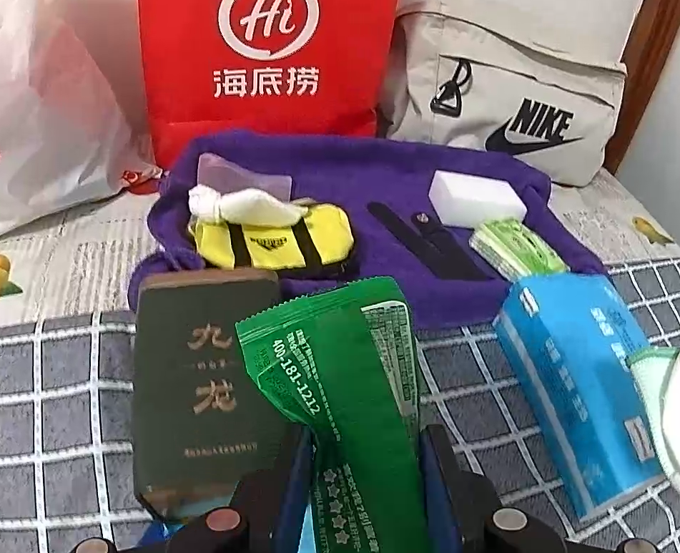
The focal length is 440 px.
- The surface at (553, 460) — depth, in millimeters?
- 236 mm.
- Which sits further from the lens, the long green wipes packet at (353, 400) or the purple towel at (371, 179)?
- Farther: the purple towel
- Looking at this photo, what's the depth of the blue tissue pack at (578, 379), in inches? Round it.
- About 9 in from the camera.
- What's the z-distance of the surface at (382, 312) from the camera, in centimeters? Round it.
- Close to 13 cm.
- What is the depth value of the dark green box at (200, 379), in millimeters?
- 185 mm.
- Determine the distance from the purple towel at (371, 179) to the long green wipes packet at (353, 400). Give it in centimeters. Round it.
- 33 cm
